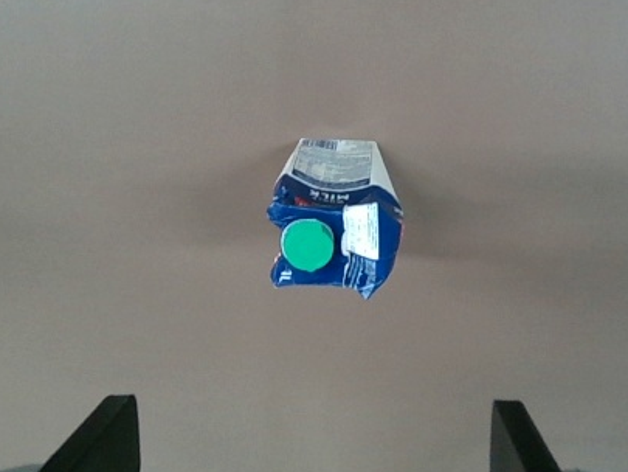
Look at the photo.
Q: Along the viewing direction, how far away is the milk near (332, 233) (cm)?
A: 37.8cm.
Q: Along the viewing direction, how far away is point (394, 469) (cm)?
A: 66.2cm.
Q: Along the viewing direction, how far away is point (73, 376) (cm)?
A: 65.1cm.
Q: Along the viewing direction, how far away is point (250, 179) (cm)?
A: 56.6cm.
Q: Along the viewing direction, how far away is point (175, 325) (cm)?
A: 62.3cm.
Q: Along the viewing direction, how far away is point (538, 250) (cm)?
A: 56.7cm.
